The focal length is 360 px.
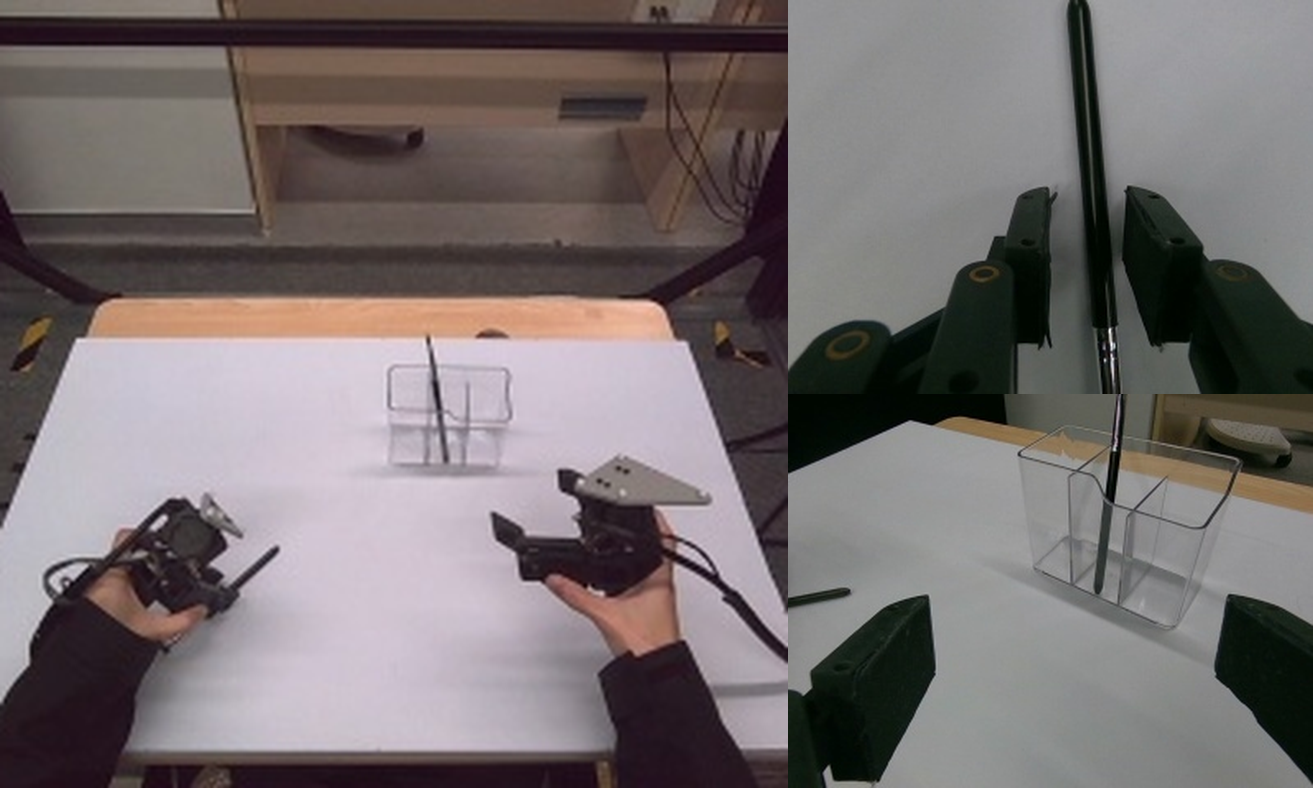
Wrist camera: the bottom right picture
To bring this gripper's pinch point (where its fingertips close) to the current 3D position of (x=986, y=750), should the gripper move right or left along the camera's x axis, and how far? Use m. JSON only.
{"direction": "left", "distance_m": 0.043}

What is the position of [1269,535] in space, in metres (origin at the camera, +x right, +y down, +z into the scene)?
(0.194, -0.049, 0.318)

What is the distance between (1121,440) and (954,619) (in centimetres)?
17.6

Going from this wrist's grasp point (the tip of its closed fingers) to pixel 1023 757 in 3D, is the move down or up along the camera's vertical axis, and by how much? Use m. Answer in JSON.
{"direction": "down", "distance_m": 0.085}

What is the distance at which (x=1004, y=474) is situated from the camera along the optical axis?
435mm

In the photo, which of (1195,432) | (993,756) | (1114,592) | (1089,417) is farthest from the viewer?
(1195,432)

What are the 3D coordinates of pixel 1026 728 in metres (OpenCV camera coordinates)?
(-0.014, 0.079, 0.206)

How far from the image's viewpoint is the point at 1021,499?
39.0 centimetres

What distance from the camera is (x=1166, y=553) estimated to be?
0.212 meters

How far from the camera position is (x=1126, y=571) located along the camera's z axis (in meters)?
0.240

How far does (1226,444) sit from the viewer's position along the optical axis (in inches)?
65.28

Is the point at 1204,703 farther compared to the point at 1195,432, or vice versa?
the point at 1195,432

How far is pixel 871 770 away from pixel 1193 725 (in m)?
0.182

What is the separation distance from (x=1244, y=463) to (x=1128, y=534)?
5.683 feet

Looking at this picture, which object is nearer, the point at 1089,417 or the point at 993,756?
the point at 993,756

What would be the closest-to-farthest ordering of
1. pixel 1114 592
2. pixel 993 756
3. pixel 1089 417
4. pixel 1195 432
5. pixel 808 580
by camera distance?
pixel 993 756, pixel 1114 592, pixel 808 580, pixel 1089 417, pixel 1195 432

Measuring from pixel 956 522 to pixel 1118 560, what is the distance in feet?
0.651

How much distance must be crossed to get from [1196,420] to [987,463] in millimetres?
1670

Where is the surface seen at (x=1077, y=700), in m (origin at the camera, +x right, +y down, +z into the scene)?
(0.016, 0.066, 0.217)

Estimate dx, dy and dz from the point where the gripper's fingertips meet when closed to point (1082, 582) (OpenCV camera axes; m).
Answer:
(0.018, -0.013, 0.163)

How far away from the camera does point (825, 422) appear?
1068 mm

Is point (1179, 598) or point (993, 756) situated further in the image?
point (1179, 598)

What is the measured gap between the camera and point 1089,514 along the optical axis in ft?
0.751

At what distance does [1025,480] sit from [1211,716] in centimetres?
18.9

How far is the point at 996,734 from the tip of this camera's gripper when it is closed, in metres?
0.125

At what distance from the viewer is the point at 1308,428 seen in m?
1.147

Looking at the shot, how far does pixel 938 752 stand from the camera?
0.199 m
